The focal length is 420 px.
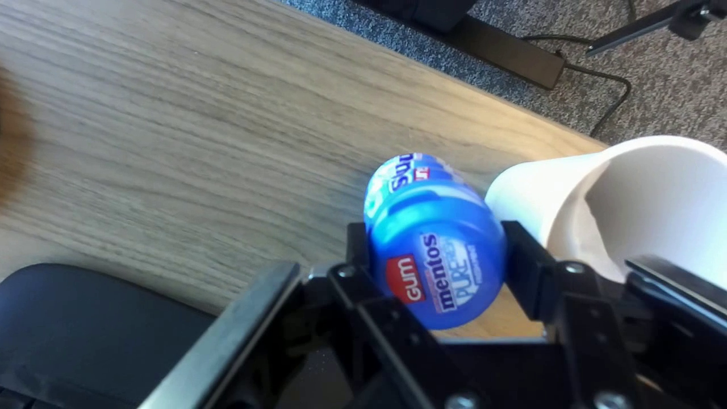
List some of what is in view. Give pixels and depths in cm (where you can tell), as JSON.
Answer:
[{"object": "cup", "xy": [539, 188]}, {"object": "bottle", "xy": [437, 279], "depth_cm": 14.7}]

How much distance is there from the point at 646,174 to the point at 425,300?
12.1cm

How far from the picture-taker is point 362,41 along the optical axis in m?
0.249

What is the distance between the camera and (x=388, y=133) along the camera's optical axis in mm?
257

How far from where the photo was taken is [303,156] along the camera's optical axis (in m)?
0.258

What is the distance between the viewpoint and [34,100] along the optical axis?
0.821 feet

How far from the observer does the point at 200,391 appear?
80 mm

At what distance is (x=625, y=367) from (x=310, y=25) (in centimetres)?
23.2

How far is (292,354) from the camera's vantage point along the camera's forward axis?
0.115 m

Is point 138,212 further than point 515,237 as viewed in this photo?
Yes

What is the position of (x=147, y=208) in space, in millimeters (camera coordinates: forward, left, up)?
(261, 135, -2)

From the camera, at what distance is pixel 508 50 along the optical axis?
0.892m

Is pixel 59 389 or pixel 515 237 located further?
pixel 59 389

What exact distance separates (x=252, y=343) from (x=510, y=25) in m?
1.040

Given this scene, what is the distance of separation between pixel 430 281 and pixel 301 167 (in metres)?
0.137

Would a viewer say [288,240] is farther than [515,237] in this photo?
Yes

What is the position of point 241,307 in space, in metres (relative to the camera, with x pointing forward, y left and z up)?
(0.107, 0.031, -0.026)

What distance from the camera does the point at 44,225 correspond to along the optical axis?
261 millimetres
